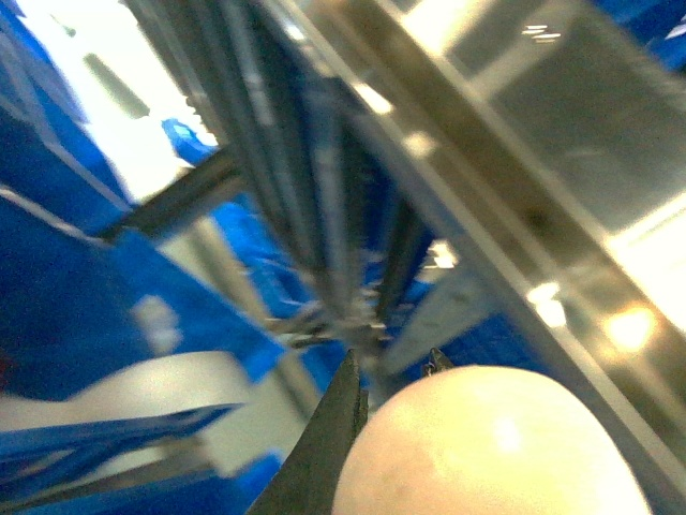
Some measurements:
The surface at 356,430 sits 0.08 m from the camera.
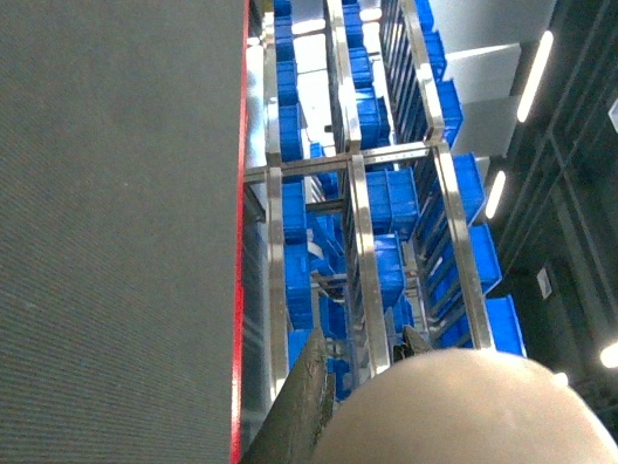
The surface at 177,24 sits 0.45 m from the camera.
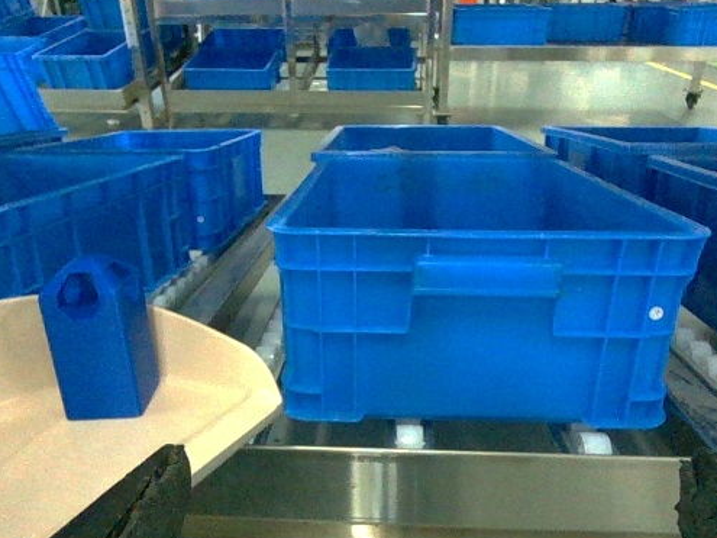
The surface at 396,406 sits 0.47 m from the camera.
